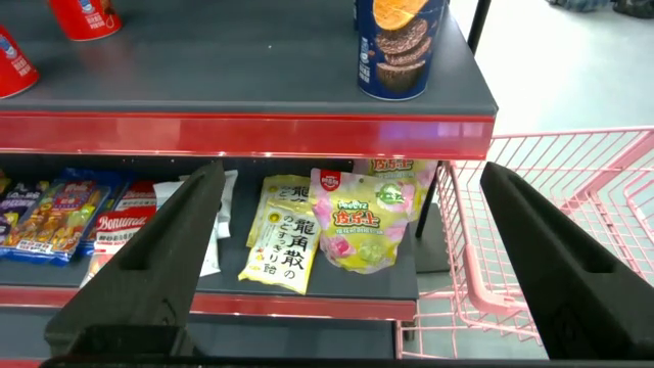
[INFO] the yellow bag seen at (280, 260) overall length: 177 mm.
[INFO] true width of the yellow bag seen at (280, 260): 116 mm.
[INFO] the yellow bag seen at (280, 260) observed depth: 632 mm.
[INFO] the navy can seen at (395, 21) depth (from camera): 249 mm.
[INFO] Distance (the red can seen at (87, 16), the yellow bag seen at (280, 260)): 459 mm.
